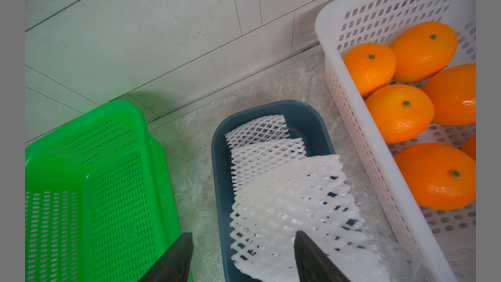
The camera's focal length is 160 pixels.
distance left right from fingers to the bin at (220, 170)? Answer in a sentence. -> For the fingers to line up with the bin at (220, 170), the hand should shift 0.036 m to the left.
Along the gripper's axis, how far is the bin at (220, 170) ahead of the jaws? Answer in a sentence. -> For the fingertips to be even with the bin at (220, 170), the arm must advance 0.130 m.
